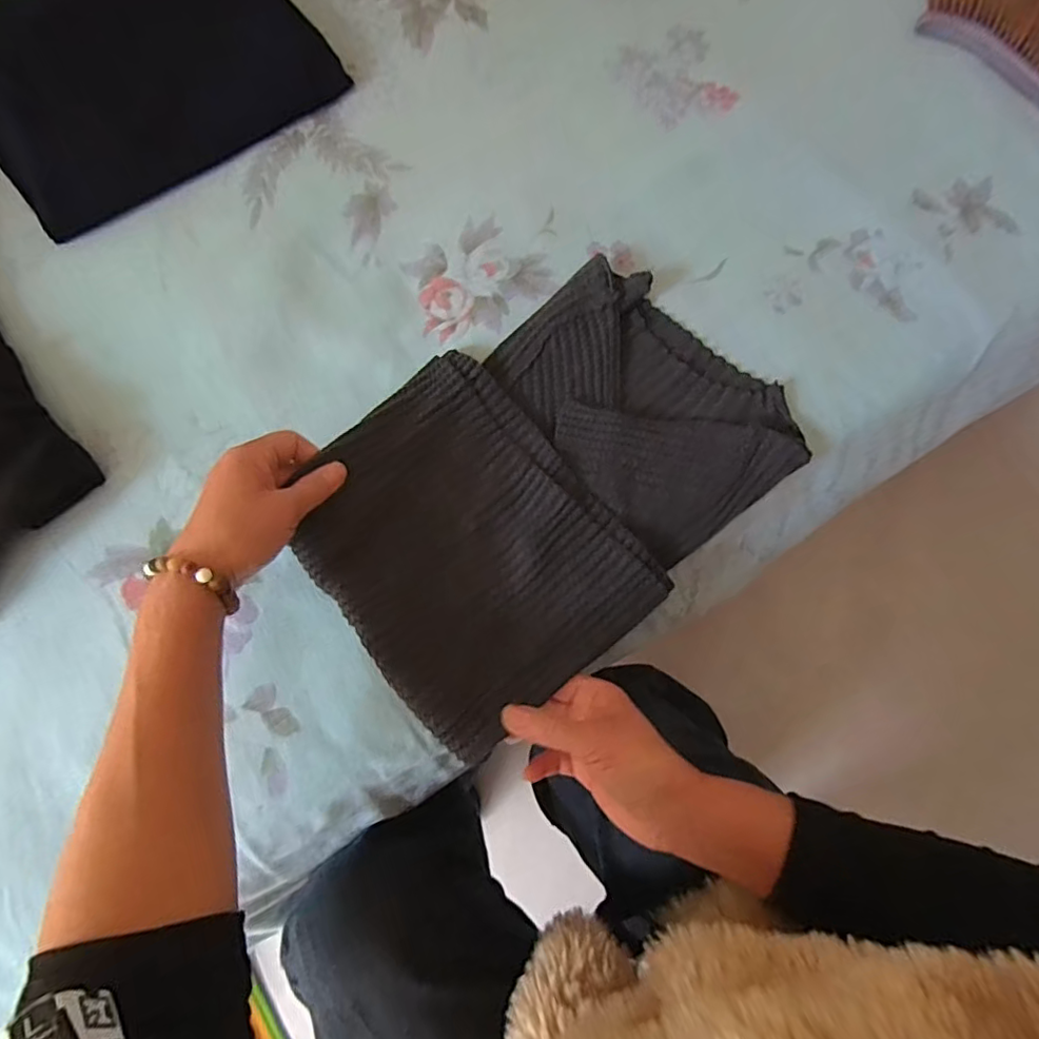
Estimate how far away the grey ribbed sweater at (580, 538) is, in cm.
44.4
